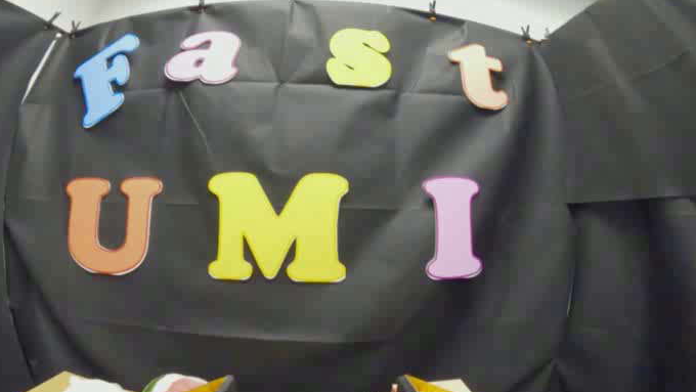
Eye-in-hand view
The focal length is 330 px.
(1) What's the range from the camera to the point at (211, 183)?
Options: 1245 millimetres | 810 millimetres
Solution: 810 millimetres
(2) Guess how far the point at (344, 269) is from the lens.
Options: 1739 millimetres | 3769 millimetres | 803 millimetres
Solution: 803 millimetres
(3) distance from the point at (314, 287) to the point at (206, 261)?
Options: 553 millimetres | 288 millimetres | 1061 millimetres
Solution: 288 millimetres
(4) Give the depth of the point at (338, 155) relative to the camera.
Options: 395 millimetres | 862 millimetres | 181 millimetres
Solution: 862 millimetres
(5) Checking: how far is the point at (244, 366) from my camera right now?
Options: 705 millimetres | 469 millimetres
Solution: 705 millimetres
